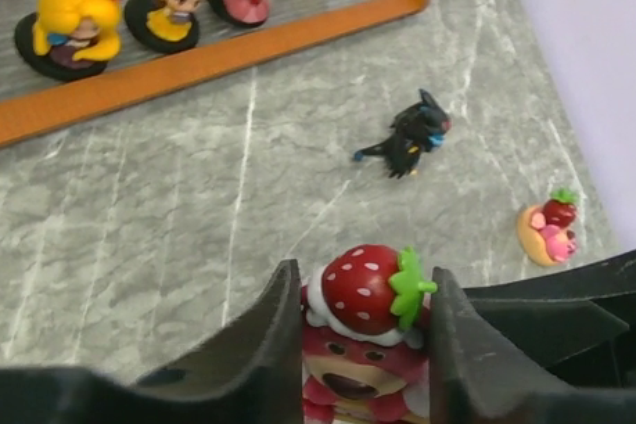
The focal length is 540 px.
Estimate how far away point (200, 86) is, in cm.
37.7
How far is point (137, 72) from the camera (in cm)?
32.6
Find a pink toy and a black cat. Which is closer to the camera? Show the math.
Pink toy: at (552, 232), depth ≈ 50.7 cm
Black cat: at (409, 137), depth ≈ 42.7 cm
Compare the depths: 42.7 < 50.7
Answer: black cat
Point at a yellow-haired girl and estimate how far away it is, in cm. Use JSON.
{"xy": [74, 17], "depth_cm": 26.5}
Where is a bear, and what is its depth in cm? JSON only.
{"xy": [354, 363], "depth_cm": 13.5}
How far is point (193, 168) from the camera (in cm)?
35.4
